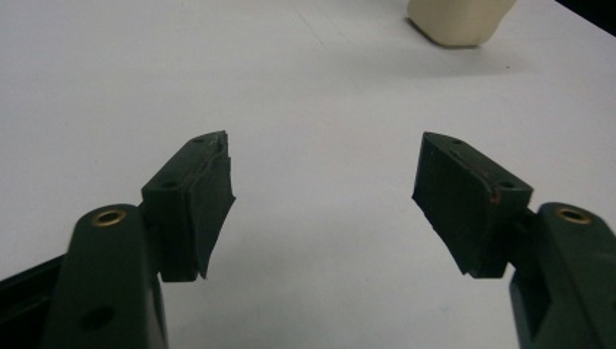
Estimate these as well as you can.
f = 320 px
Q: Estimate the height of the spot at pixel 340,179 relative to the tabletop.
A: It's 0.0 cm up.
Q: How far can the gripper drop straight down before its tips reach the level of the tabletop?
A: I'd estimate 5.9 cm.
